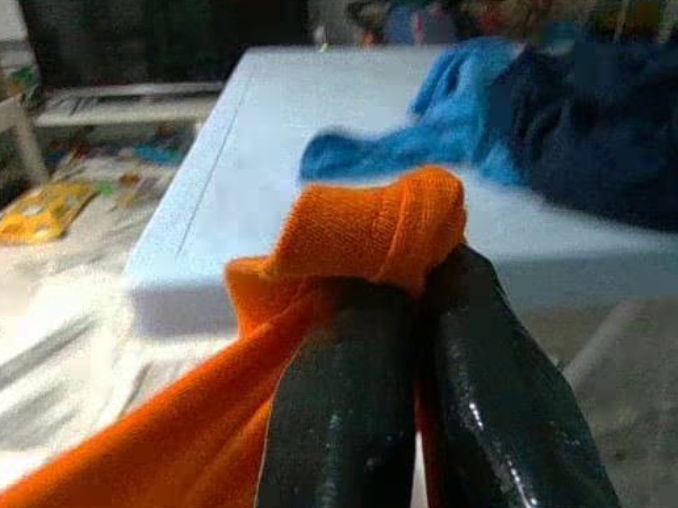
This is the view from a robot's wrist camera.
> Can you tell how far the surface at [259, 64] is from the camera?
approximately 0.822 m
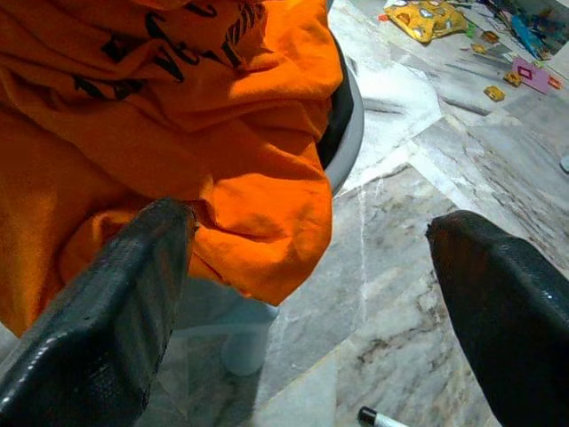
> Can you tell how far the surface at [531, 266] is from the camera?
approximately 0.067 m
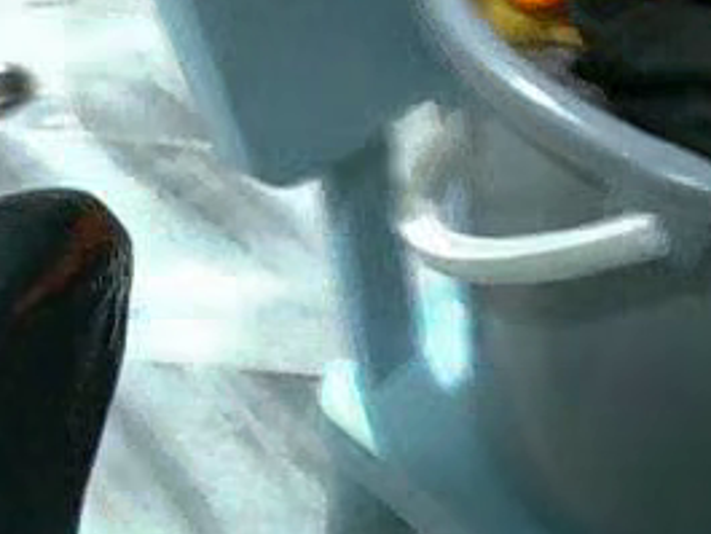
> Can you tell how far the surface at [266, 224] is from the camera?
approximately 1.137 m
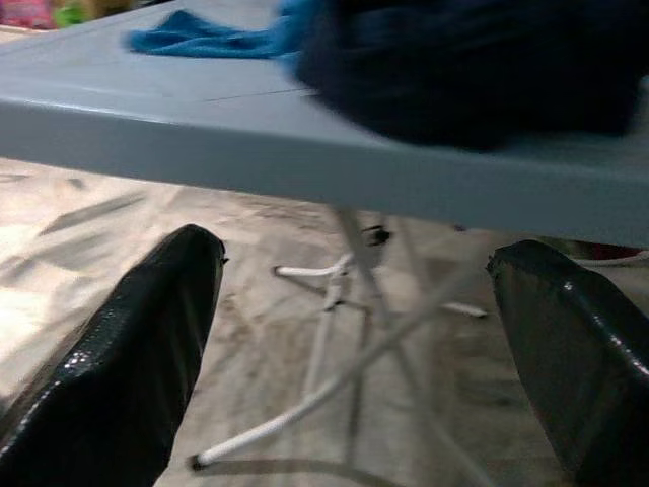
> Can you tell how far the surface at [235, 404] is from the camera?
approximately 0.860 m
